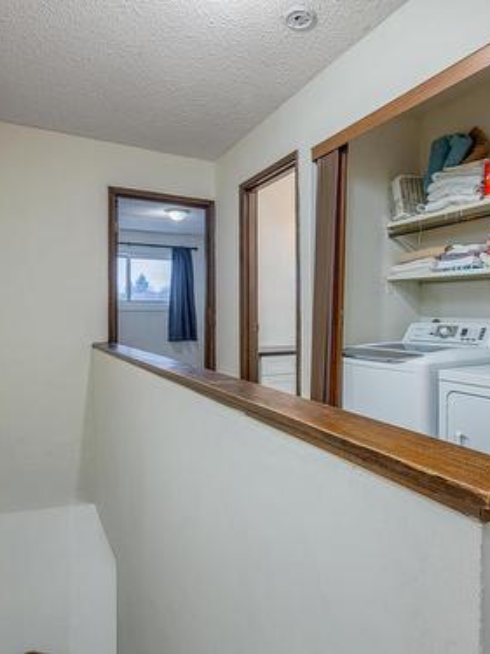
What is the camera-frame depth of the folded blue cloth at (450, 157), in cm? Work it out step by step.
Edge pixels: (423, 181), (472, 138)
Actual size across the line of sight ≈ 34.5 cm
Apparent size = sqrt((472 - 423)^2 + (181 - 138)^2) = 65 px
Focal length ≈ 460 px
Depth = focal length * actual size / apparent size = 460 * 34.5 / 65 = 244.2 cm
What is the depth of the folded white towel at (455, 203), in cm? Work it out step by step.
Edge pixels: (424, 209), (479, 195)
Actual size across the line of sight ≈ 27.4 cm
Apparent size = sqrt((479 - 424)^2 + (209 - 195)^2) = 57 px
Depth = focal length * actual size / apparent size = 460 * 27.4 / 57 = 221.1 cm
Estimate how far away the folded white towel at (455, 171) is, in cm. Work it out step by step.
Edge pixels: (433, 174), (483, 170)
Actual size across the line of sight ≈ 24.8 cm
Apparent size = sqrt((483 - 433)^2 + (174 - 170)^2) = 50 px
Depth = focal length * actual size / apparent size = 460 * 24.8 / 50 = 228.2 cm
